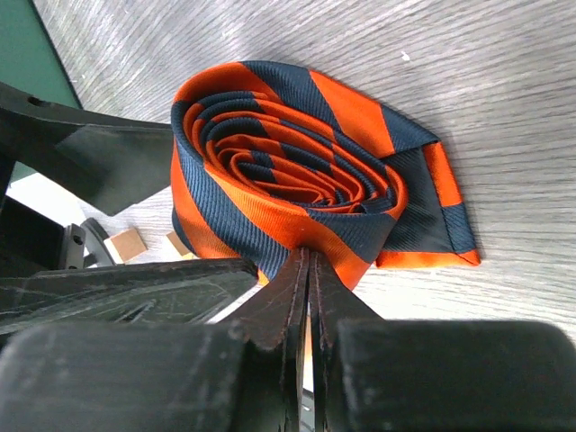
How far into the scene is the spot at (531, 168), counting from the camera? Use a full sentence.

The distance from the camera to the spot at (531, 168) is 11.2 centimeters.

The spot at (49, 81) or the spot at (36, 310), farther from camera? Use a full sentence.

Depth comparison of the spot at (49, 81) and the spot at (36, 310): the farther is the spot at (49, 81).

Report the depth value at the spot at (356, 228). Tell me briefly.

The spot at (356, 228) sits 13.0 centimeters from the camera.

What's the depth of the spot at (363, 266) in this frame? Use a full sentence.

The z-distance from the camera to the spot at (363, 266) is 14.5 centimeters.

